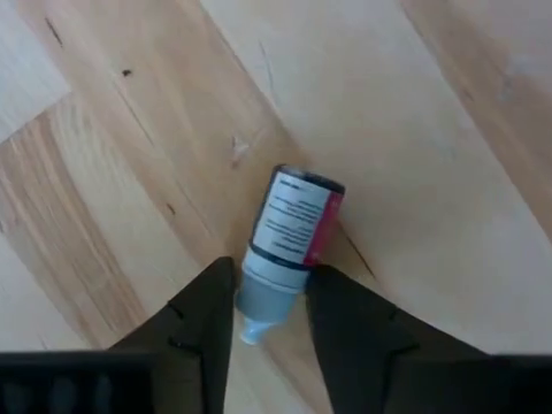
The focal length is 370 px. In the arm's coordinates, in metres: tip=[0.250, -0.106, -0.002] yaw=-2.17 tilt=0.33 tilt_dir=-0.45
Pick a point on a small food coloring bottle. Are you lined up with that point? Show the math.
Small food coloring bottle: at (291, 235)
Going straight down, the gripper lands at: (272, 276)
Error right in the image ≈ 0.003 m
Error up in the image ≈ 0.014 m
Image right, in the arm's axes = (cos(yaw), sin(yaw)) = (cos(-2.17), sin(-2.17)) = (-0.564, -0.826)
Image up, in the arm's axes = (-sin(yaw), cos(yaw)) = (0.826, -0.564)
Move = error right × image right + error up × image up = 0.003 × (-0.564, -0.826) + 0.014 × (0.826, -0.564) = (0.010, -0.010) m
Target = tip + move = (0.250, -0.106) + (0.010, -0.010) = (0.260, -0.116) m
Distance to move = √(0.010² + (-0.010)²) = 0.014 m
Lined up (within 0.02 m)? 0.014 < 0.02, so yes
